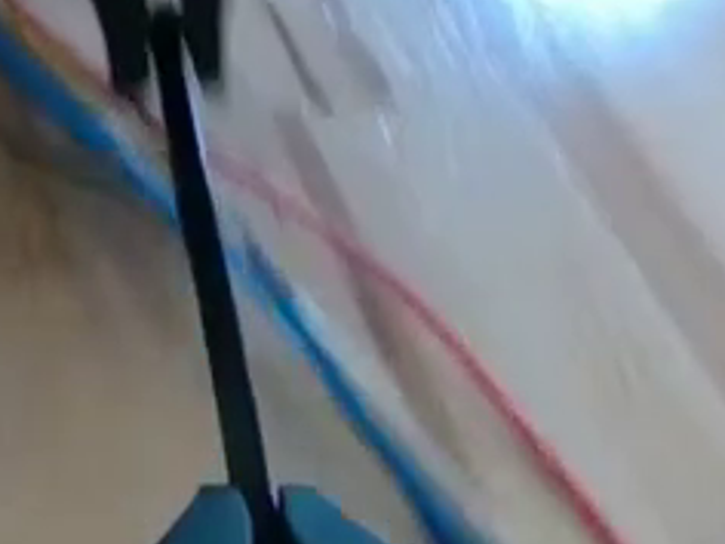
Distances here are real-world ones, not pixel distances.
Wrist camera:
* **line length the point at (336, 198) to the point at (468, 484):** 0.08 meters
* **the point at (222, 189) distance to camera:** 0.24 meters
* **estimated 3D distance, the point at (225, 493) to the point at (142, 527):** 0.08 meters
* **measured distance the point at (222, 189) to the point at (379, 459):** 0.08 meters
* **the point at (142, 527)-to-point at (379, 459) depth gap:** 0.03 meters
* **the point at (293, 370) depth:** 0.21 meters
